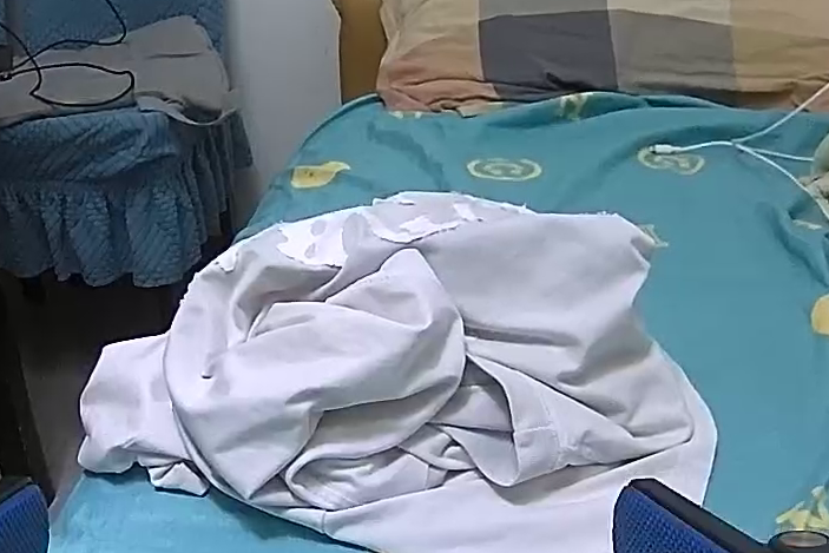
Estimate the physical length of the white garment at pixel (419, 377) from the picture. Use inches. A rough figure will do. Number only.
13
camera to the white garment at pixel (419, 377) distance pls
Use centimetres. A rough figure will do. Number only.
41
